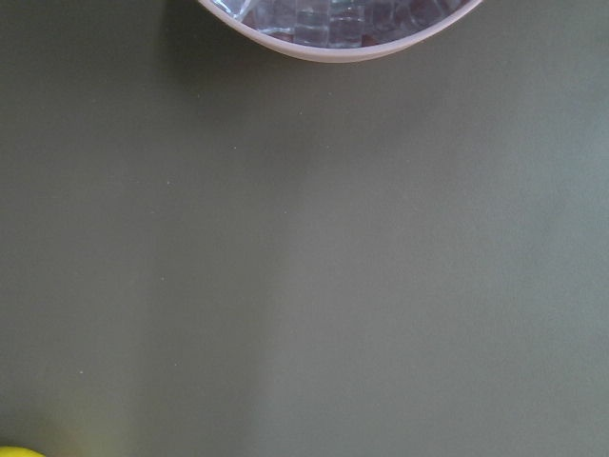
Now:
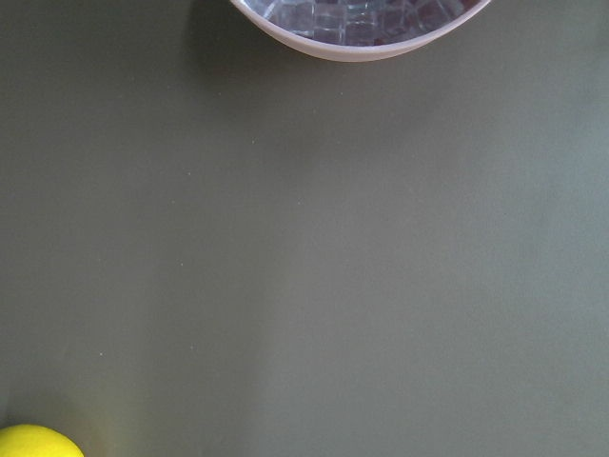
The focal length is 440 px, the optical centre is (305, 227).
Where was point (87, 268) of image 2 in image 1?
[63, 283]
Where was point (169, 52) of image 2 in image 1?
[144, 52]
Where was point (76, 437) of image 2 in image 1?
out of view
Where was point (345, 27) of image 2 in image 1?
[329, 24]
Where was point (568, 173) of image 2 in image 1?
[576, 178]
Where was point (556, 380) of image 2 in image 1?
[561, 398]
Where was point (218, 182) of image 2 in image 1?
[199, 191]
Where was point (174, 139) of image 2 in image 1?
[151, 145]
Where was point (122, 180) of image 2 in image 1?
[97, 190]
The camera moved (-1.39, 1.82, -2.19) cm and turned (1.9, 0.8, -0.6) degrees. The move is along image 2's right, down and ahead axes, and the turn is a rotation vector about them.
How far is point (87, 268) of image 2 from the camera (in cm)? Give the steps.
In image 1: (63, 283)
Lens distortion: small
With the camera's turn undone = (63, 283) rotated by (-1.9, -0.8, 0.6) degrees = (53, 296)
Disparity in x = 53 - 87 = -34 px
Pixels from centre = 53 - 305 = -252 px
Depth = (focal length * move right - pixels from centre * move ahead) / disparity = (440 * (-1.39) - (-252) * (-2.19)) / (-34) = (-611.6 - 551.88) / (-34) = -1163.48 / (-34) = 34.2 cm
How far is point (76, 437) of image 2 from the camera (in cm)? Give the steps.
In image 1: out of view, so can't triangulate
Estimated depth ≈ 34.8 cm
